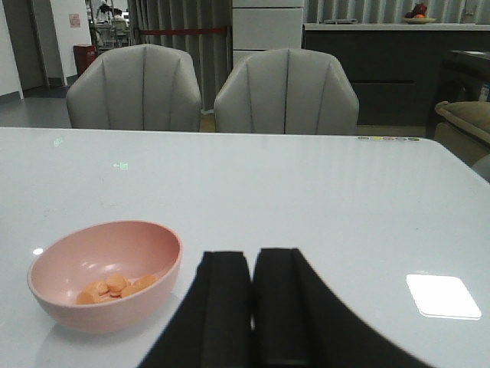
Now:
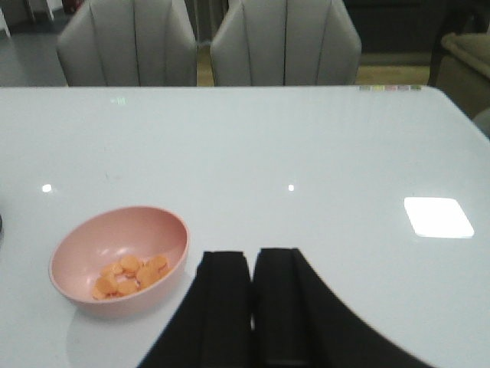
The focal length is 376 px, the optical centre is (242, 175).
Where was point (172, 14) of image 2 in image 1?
[180, 72]
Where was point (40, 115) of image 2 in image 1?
[42, 149]
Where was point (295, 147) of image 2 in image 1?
[296, 184]
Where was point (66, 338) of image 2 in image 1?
[37, 356]
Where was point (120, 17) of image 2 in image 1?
[130, 72]
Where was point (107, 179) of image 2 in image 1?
[101, 205]
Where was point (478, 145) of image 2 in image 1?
[480, 188]
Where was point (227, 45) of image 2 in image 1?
[230, 100]
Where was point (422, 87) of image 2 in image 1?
[420, 139]
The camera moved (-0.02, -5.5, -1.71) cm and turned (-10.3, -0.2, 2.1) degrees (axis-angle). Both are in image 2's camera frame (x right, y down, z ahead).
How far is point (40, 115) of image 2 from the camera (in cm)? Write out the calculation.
Same point in image 1: (42, 149)
Lens distortion: small
Corrected for the turn = (42, 149) rotated by (10.3, 0.2, -2.1) degrees = (36, 87)
Disparity in y = 87 − 115 = -28 px
Pixels from centre = 87 − 175 = -88 px
Depth = (focal length × move down − pixels from centre × move ahead) / disparity = (376 × (-5.5) − (-88) × (-1.71)) / (-28) = (-2068 − 150.48) / (-28) = -2218.48 / (-28) = 79.2 cm
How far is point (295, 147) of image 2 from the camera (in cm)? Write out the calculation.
Same point in image 1: (296, 184)
Lens distortion: small
Corrected for the turn = (296, 184) rotated by (10.3, 0.2, -2.1) degrees = (297, 114)
Disparity in y = 114 − 147 = -33 px
Pixels from centre = 114 − 175 = -61 px
Depth = (focal length × move down − pixels from centre × move ahead) / disparity = (376 × (-5.5) − (-61) × (-1.71)) / (-33) = (-2068 − 104.31) / (-33) = -2172.31 / (-33) = 65.8 cm
